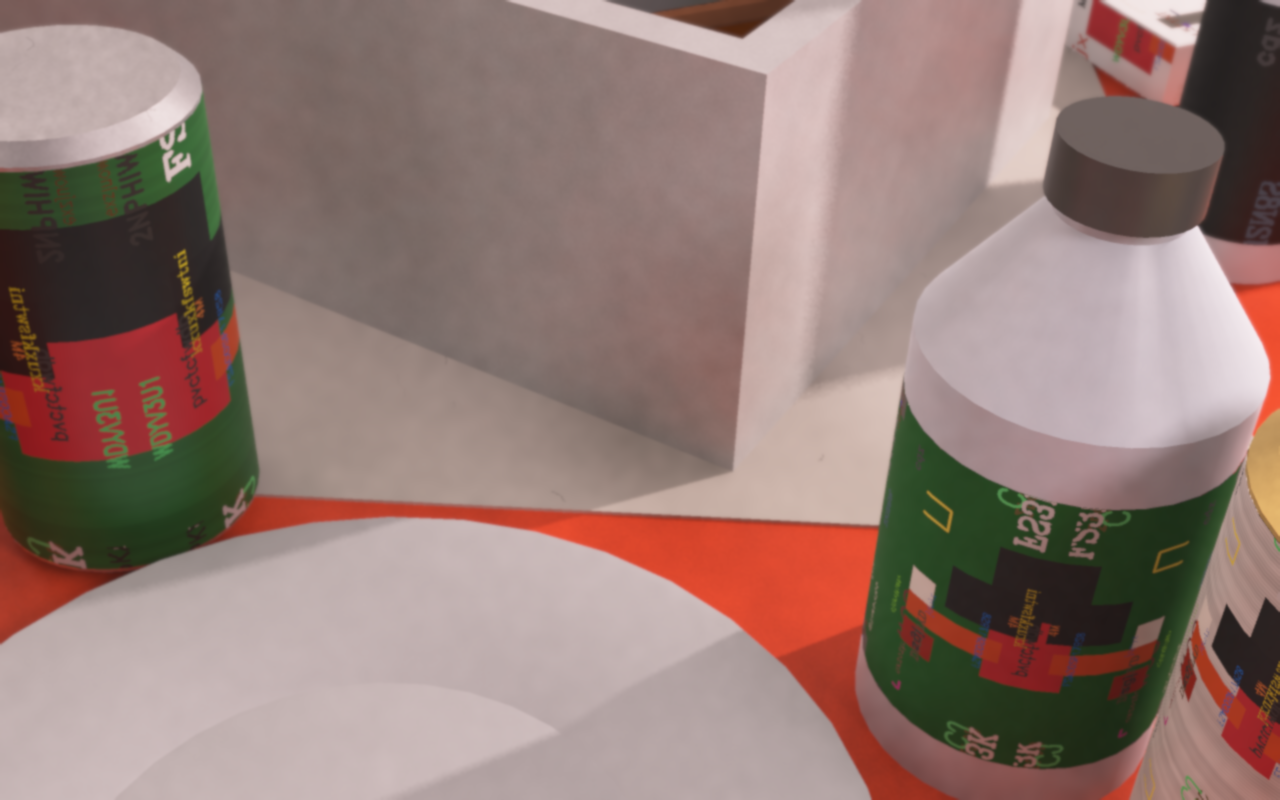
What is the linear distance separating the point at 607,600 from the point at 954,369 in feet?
0.386

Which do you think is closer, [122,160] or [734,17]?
[122,160]

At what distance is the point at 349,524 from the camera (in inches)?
15.59

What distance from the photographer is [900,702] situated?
0.350 m

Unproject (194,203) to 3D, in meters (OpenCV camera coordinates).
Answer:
(-0.101, -0.044, 0.356)

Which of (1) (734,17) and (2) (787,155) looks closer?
(2) (787,155)

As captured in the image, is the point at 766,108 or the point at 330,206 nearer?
the point at 766,108

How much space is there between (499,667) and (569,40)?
0.506 feet

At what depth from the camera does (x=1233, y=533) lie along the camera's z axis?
0.862 feet

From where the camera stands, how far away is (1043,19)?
0.562 metres

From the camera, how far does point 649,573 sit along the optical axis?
0.385 meters

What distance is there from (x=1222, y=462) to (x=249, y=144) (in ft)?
0.993

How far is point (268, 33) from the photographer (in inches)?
17.58

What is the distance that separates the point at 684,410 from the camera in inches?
17.18

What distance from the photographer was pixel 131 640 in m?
0.366

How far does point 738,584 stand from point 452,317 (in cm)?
12.5

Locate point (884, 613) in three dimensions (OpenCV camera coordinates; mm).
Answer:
(54, 47, 347)

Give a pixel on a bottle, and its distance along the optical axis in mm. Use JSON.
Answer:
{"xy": [1060, 470], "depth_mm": 292}
